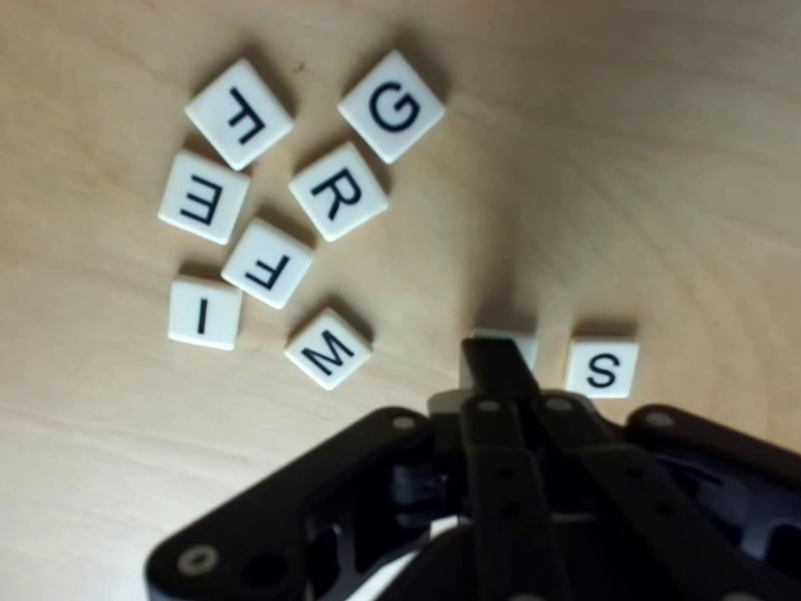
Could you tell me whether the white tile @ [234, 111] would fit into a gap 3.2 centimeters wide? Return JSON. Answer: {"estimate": true}
